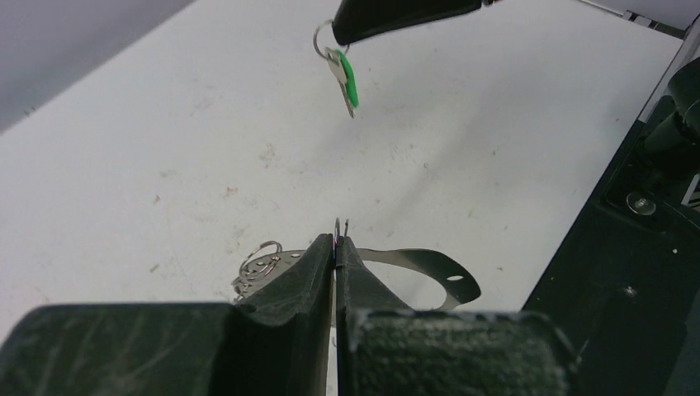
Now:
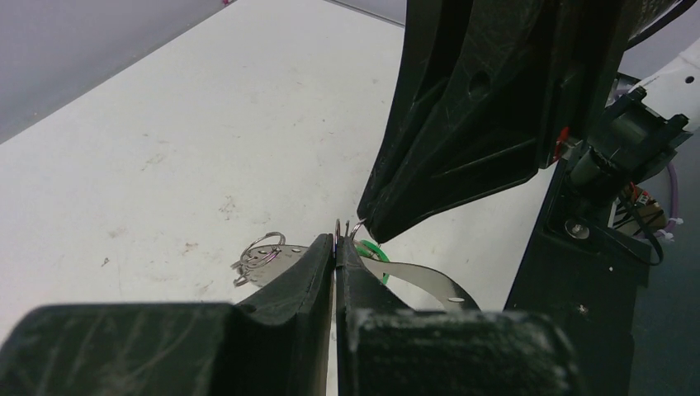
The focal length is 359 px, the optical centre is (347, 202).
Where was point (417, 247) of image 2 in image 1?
[453, 209]
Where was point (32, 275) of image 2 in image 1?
[97, 206]
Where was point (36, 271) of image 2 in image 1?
[101, 203]
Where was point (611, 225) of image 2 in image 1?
[686, 203]
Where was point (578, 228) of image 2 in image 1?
[642, 202]
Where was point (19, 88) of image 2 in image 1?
[86, 32]
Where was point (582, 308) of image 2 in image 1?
[630, 290]
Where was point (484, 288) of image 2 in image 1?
[520, 257]
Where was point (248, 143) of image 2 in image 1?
[292, 92]
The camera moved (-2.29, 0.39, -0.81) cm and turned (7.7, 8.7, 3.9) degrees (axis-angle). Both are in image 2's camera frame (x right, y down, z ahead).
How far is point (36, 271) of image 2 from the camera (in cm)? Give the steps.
Match in image 1: (101, 203)
Lens distortion: small
With the camera's turn undone = (101, 203) rotated by (-7.7, -8.7, -3.9) degrees = (9, 276)
Shift in x = 9 - 36 = -27 px
Pixels from centre = 9 - 347 = -338 px
Depth = (focal length · move right - pixels from centre · move ahead) / shift = (359 · (-2.29) - (-338) · (-0.81)) / (-27) = (-822.11 - 273.78) / (-27) = -1095.89 / (-27) = 40.6 cm
